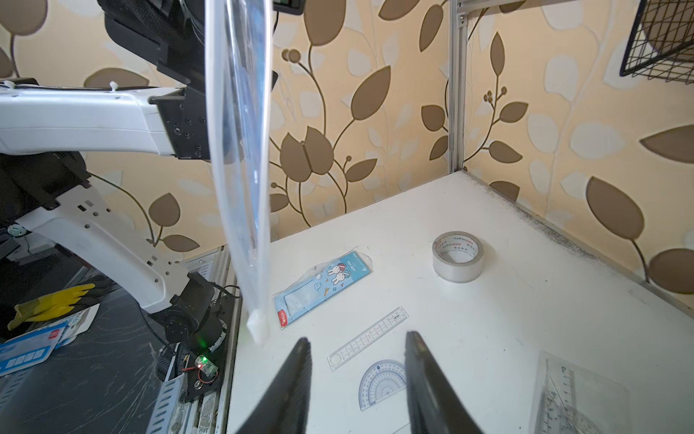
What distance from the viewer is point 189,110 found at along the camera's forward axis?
230 mm

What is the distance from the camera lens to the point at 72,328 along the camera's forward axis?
604 mm

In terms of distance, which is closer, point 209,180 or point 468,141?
point 209,180

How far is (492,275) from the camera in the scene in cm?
47.6

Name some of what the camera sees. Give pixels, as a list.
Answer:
- clear straight ruler (368, 337)

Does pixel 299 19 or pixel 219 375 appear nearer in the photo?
pixel 219 375

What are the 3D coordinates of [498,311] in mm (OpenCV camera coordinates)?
(251, 160, 417)

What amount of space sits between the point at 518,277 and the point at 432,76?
0.540m

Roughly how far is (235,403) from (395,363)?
0.908ft

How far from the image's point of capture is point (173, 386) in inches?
17.14

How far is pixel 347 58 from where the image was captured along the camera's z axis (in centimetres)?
61.2

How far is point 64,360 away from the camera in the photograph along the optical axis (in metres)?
0.546

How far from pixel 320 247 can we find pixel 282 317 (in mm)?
203

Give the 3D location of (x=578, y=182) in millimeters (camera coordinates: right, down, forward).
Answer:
(445, -55, 480)

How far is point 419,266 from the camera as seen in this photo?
0.534 m

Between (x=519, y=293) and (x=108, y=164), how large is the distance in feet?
3.061

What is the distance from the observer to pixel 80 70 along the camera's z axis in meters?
0.497

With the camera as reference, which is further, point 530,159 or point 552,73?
point 530,159
